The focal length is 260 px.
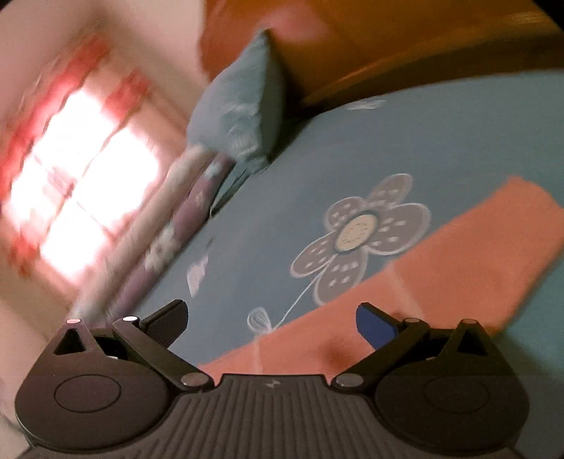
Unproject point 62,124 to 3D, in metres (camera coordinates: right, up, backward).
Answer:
(-1.894, 1.066, -1.620)

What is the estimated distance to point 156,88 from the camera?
186.3 centimetres

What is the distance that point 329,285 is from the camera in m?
0.224

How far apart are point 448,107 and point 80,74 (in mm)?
2729

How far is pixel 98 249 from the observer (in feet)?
6.638

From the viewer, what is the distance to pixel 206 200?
801 millimetres

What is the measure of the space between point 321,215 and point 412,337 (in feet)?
0.810

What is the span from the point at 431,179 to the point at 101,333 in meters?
0.262

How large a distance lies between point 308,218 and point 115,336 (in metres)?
0.283

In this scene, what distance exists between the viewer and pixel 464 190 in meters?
0.167

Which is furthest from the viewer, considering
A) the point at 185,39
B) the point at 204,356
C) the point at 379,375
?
the point at 185,39

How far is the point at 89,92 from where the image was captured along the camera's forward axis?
163.4 cm

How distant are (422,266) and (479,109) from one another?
219 millimetres

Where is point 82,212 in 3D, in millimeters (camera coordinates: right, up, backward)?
(-1696, 264, -1885)

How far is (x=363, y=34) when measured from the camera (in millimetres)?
338

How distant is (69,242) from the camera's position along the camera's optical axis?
1.906m

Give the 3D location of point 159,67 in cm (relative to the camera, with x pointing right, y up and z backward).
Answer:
(-102.5, 158.3, -183.0)

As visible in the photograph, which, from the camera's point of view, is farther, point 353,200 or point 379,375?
point 353,200

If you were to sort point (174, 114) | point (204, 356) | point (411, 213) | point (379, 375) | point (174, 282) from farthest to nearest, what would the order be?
1. point (174, 114)
2. point (174, 282)
3. point (204, 356)
4. point (411, 213)
5. point (379, 375)

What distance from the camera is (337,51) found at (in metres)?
0.423

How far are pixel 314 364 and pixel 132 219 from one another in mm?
2316

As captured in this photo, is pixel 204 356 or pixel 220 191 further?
pixel 220 191

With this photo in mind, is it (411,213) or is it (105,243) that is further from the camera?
(105,243)
